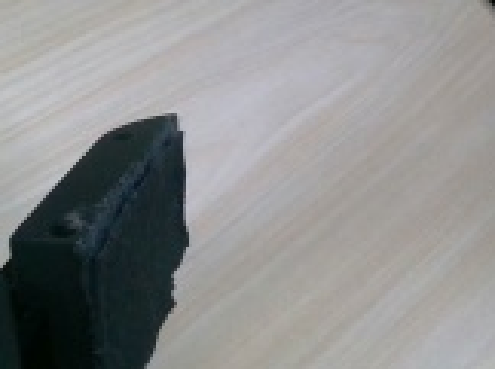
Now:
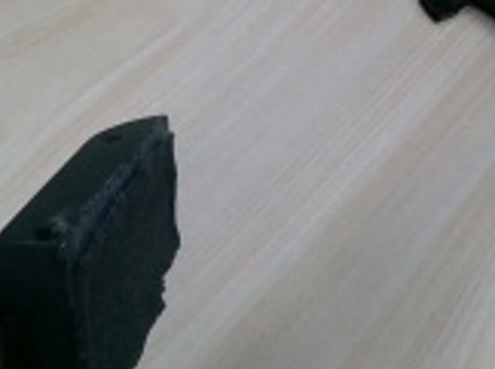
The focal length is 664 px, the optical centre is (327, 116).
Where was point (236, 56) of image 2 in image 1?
[401, 108]
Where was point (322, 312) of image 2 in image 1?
[458, 321]
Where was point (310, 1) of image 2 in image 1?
[456, 70]
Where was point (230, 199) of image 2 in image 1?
[395, 224]
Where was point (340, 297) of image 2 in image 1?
[471, 311]
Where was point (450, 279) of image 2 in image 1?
out of view
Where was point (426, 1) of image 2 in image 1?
out of view
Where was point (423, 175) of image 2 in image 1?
out of view
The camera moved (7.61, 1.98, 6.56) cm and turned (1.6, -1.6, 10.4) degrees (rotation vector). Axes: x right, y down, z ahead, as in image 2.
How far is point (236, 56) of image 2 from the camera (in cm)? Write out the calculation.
In image 1: (401, 108)
Lens distortion: small
Corrected for the turn = (401, 108) rotated by (-1.6, 1.6, -10.4) degrees = (419, 111)
Disparity in x = 419 - 236 = 183 px
Pixels from centre = 419 - 327 = 92 px
Depth = (focal length * move right - pixels from centre * move ahead) / disparity = (664 * 7.61 - 92 * 6.56) / 183 = (5053.04 - 603.52) / 183 = 4449.52 / 183 = 24.3 cm
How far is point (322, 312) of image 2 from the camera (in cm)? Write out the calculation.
In image 1: (458, 321)
Lens distortion: small
Corrected for the turn = (458, 321) rotated by (-1.6, 1.6, -10.4) degrees = (516, 314)
Disparity in x = 516 - 322 = 194 px
Pixels from centre = 516 - 327 = 189 px
Depth = (focal length * move right - pixels from centre * move ahead) / disparity = (664 * 7.61 - 189 * 6.56) / 194 = (5053.04 - 1239.84) / 194 = 3813.2 / 194 = 19.7 cm
